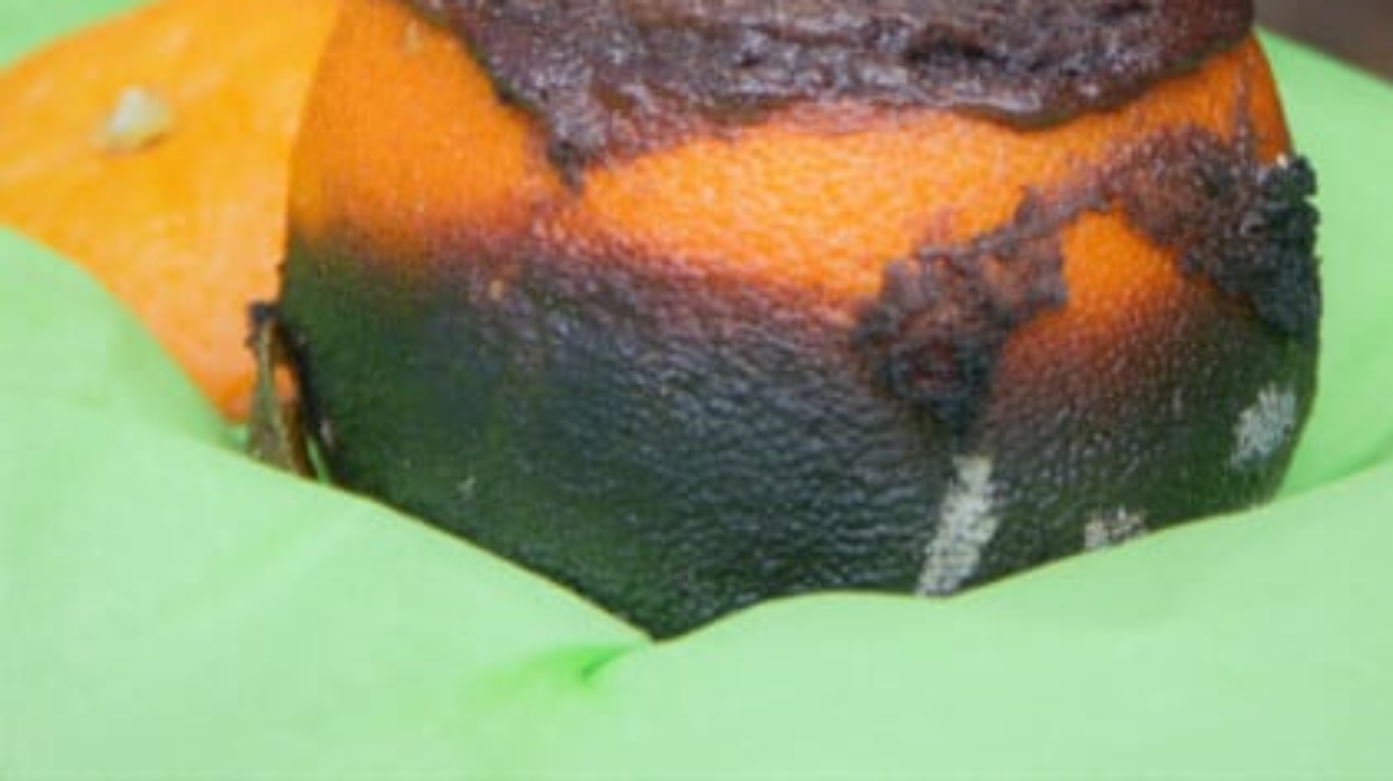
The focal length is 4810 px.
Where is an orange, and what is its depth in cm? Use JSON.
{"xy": [785, 273], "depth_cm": 36.8}
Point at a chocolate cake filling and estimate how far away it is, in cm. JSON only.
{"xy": [832, 24], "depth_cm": 37.4}
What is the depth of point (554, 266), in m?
0.373
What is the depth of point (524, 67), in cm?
38.0
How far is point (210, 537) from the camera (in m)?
0.374
